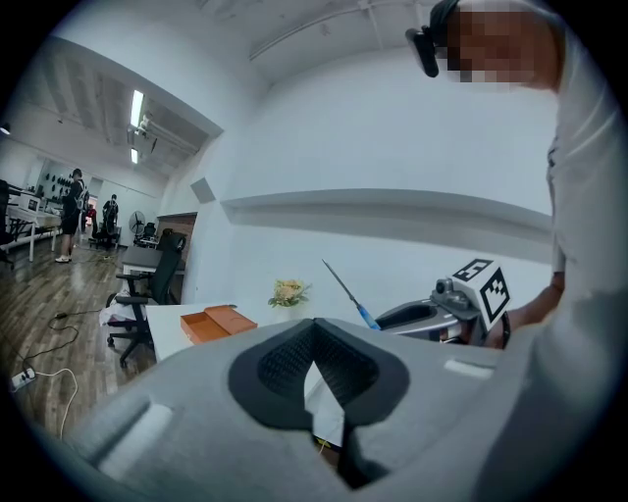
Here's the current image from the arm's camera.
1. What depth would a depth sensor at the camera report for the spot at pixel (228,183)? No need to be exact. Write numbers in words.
One hundred six centimetres
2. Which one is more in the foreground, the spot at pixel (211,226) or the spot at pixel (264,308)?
The spot at pixel (264,308)
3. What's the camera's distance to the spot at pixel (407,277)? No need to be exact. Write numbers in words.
Fifty-six centimetres
